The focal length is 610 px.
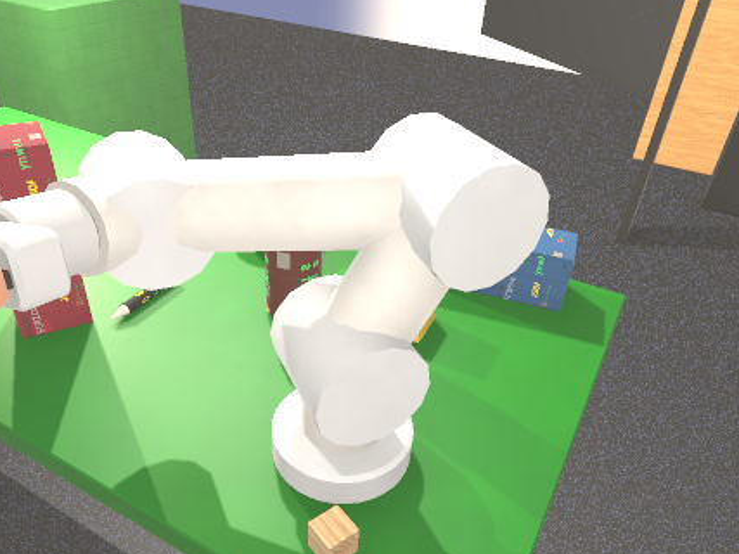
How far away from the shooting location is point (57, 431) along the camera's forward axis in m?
0.545

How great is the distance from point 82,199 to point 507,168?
294mm

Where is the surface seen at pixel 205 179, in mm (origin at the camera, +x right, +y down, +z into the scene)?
(-123, -73, 459)

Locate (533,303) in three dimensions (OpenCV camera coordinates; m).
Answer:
(0.205, 0.034, 0.767)

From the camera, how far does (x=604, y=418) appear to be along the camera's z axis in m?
1.629

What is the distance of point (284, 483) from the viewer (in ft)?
1.688

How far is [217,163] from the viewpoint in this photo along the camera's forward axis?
1.543 ft

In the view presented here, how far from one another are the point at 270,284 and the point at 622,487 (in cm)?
114.6

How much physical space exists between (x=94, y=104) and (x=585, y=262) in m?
1.744

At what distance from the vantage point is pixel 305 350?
17.98 inches

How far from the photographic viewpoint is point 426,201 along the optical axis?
15.78 inches

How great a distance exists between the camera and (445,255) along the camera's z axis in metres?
0.409

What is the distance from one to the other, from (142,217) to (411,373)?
0.232 meters

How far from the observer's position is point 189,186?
1.501 ft

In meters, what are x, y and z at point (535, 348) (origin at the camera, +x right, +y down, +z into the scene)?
(0.189, 0.082, 0.696)

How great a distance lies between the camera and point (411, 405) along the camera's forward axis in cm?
47.8

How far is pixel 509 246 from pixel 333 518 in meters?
0.243
